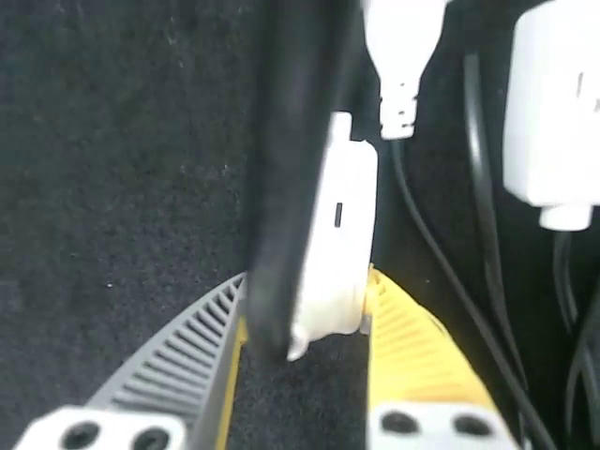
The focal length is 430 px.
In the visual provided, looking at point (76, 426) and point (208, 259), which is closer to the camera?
point (76, 426)

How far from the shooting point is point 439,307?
132 millimetres

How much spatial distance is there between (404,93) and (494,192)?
4.0 centimetres

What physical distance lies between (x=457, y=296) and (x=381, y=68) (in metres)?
0.072

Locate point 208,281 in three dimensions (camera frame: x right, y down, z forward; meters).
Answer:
(-0.026, 0.020, 0.134)

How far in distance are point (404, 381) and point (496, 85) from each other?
8.7 cm

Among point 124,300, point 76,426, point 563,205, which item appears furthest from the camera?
point 124,300

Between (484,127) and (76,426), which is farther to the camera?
(484,127)

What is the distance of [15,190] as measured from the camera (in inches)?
5.20

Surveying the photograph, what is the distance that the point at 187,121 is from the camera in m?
0.127

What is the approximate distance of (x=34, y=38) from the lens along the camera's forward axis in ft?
0.411

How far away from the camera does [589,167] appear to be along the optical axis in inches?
4.23

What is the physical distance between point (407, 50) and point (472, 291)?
7.3 centimetres

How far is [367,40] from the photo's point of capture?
11.6 centimetres

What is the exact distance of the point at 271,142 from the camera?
122 mm

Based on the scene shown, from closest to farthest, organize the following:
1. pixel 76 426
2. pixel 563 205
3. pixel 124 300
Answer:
pixel 76 426, pixel 563 205, pixel 124 300

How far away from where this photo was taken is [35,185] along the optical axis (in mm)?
132

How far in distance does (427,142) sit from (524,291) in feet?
0.177

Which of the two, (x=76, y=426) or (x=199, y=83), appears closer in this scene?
(x=76, y=426)

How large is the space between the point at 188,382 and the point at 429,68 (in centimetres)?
10.3

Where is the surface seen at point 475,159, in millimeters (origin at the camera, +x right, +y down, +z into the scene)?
(54, -17, 124)

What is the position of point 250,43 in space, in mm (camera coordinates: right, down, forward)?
(-11, -51, 123)

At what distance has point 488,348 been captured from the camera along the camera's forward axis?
0.436 ft
